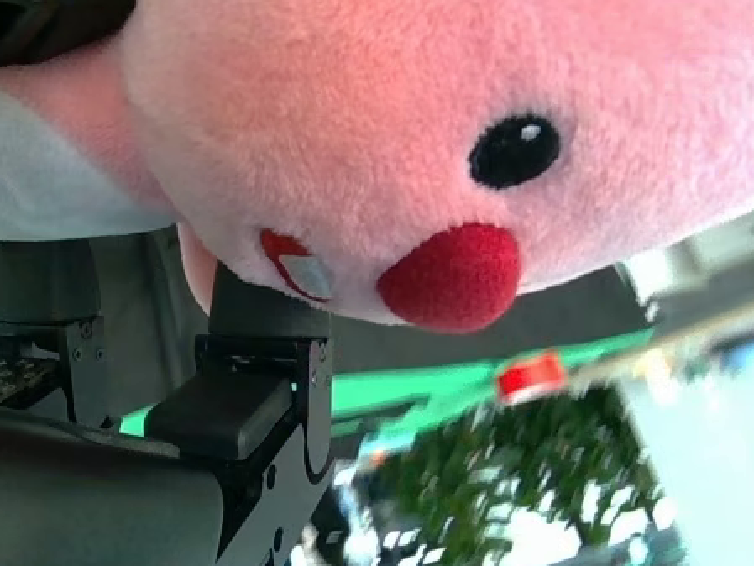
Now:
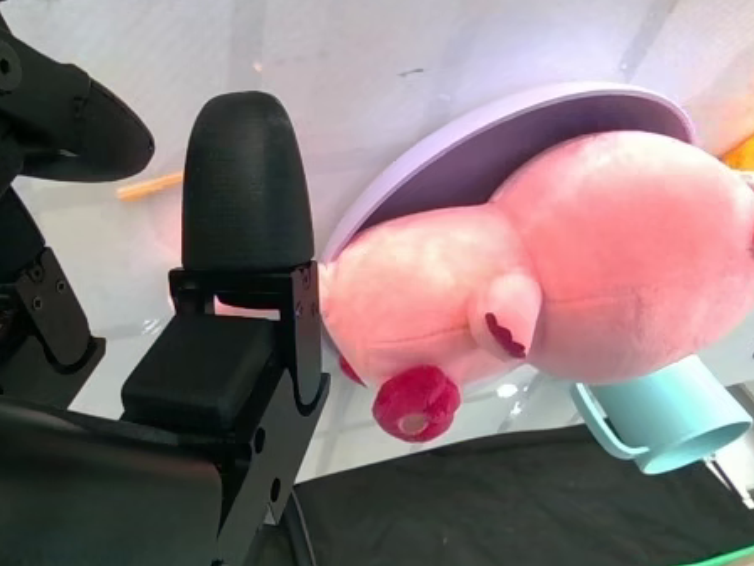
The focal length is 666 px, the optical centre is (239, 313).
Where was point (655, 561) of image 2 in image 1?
[540, 341]
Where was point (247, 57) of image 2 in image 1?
out of view
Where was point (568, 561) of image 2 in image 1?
[452, 337]
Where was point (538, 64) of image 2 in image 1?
out of view
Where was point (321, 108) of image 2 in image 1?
out of view
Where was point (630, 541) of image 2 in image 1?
[519, 322]
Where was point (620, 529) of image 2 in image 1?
[511, 310]
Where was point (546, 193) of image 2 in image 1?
out of view
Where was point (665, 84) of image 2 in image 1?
out of view
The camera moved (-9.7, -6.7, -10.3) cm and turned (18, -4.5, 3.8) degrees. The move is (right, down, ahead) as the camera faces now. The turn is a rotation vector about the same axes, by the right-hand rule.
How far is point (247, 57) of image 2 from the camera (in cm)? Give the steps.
In image 1: out of view, so can't triangulate
Depth ≈ 23.4 cm
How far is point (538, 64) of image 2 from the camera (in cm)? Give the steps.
In image 1: out of view, so can't triangulate
Depth ≈ 27.4 cm
